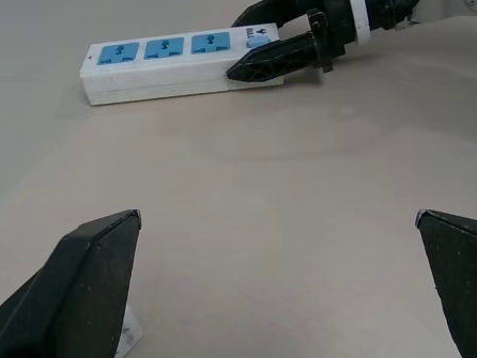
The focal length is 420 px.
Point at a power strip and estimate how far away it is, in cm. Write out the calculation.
Location: (174, 65)
Opposite edges: (80, 76), (240, 58)
Span in the image = √((240 - 80)² + (76 - 58)²) = 161 px
True span ≈ 13.5 cm
Depth = focal length × true span / span in the image = 420 × 13.5 / 161 = 35.2 cm
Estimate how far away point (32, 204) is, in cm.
29.3
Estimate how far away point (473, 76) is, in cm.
34.0
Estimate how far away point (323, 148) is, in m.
0.301
